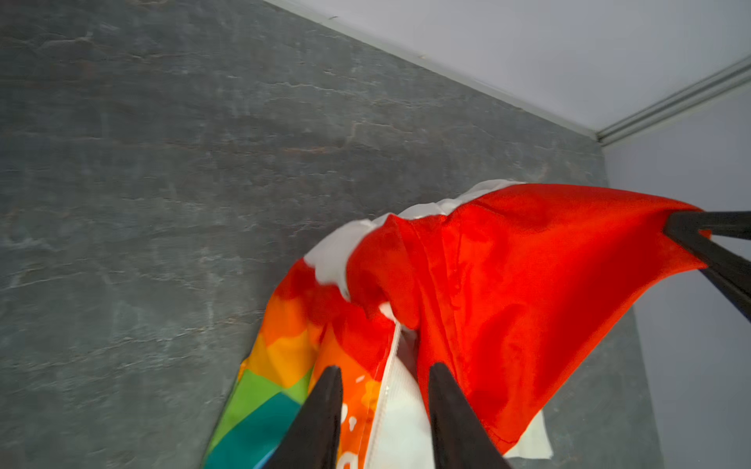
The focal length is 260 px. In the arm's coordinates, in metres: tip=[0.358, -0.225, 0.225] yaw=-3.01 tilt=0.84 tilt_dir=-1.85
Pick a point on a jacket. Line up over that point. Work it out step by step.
Jacket: at (507, 284)
Spot straight below the gripper: (305, 344)
Gap right in the image ~ 0.155 m
Gap up in the image ~ 0.044 m
Image right, in the arm's axes = (cos(yaw), sin(yaw)) = (cos(-3.01), sin(-3.01)) = (-0.991, -0.131)
Image up, in the arm's axes = (-sin(yaw), cos(yaw)) = (0.131, -0.991)
Move = gap right * image right + gap up * image up = 0.155 * (-0.991, -0.131) + 0.044 * (0.131, -0.991) = (-0.148, -0.064) m
New position = tip + move = (0.358, -0.225) + (-0.148, -0.064) = (0.210, -0.289) m
Distance to move = sqrt((-0.148)**2 + (-0.064)**2) = 0.161 m
Already lined up (within 0.02 m)? 0.161 >= 0.02, so no
